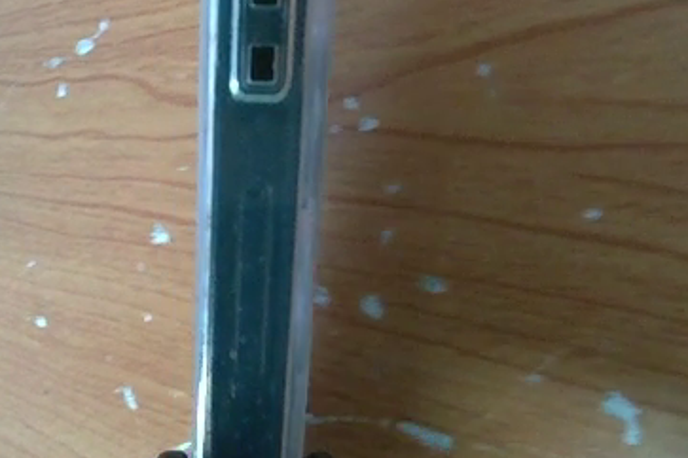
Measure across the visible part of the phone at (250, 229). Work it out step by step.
Actual size ≈ 1.1 cm
Edge pixels: (200, 228), (316, 232)
Apparent size = √((316 − 200)² + (232 − 228)²) = 116 px
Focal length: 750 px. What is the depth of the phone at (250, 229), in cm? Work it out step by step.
Depth = focal length × actual size ÷ apparent size = 750 × 1.1 ÷ 116 = 7.1 cm
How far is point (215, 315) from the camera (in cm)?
7.2
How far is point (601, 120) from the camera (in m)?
0.106
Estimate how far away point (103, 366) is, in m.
0.205
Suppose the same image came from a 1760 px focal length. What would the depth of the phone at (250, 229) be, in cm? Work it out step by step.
Depth = focal length × actual size ÷ apparent size = 1760 × 1.1 ÷ 116 = 16.7 cm
